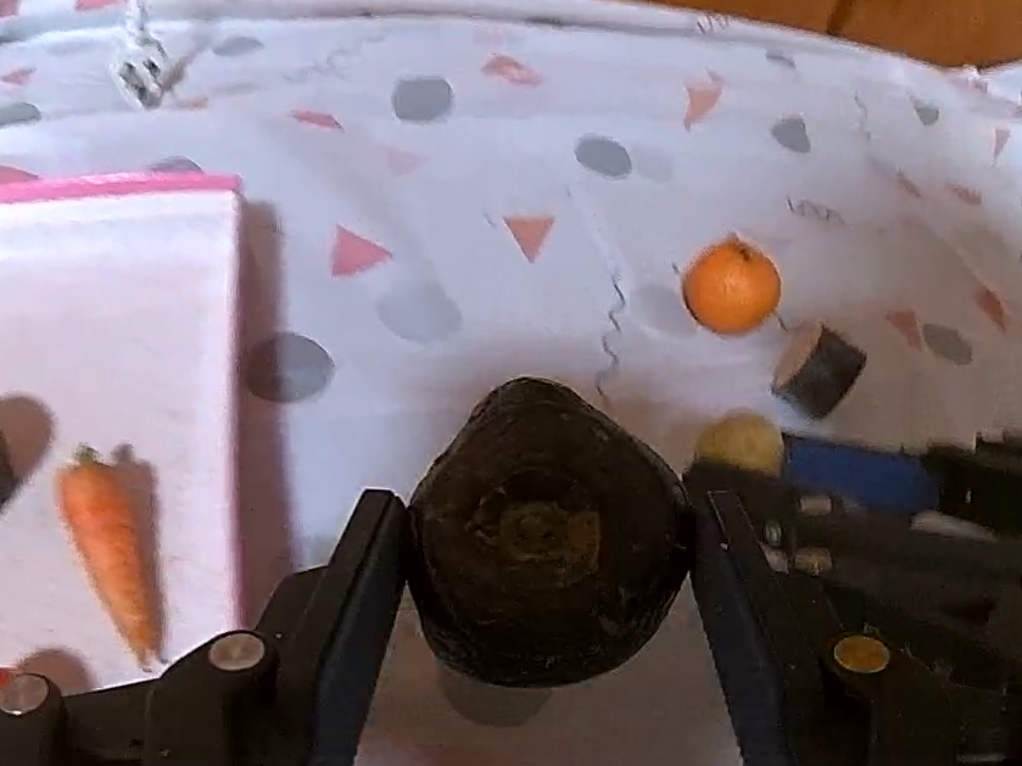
Depth estimate for the dark avocado-like fruit at (548, 524), please.
About 4.3 inches
Distance of the carrot at (95, 507) from the lens?
About 6.5 inches
Quick one: is the orange at (731, 288) under 4 inches wide? Write 1 for yes and 0 for no.
1
What's the depth to the orange at (731, 288)?
About 11.6 inches
